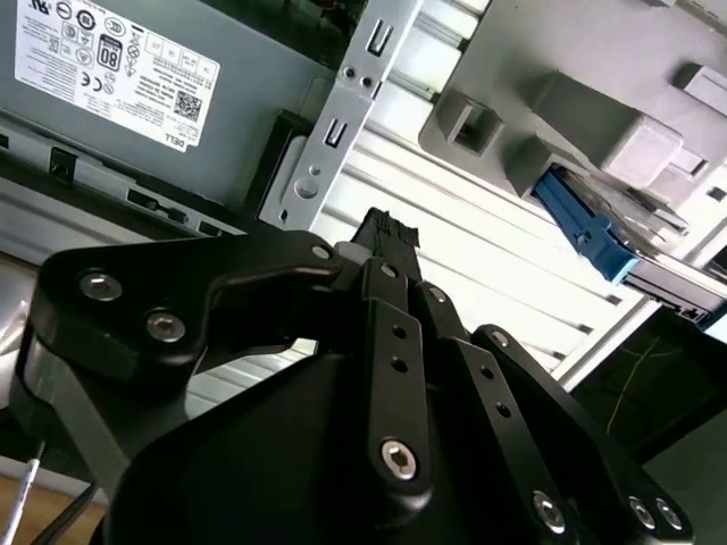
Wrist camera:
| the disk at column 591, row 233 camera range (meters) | 0.240 |
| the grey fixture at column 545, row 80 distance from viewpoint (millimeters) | 315 |
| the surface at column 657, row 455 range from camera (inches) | 67.2 |
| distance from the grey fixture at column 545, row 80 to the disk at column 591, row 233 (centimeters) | 13.7 |
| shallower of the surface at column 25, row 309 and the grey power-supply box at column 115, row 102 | grey power-supply box at column 115, row 102 |
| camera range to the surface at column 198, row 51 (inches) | 6.9 |
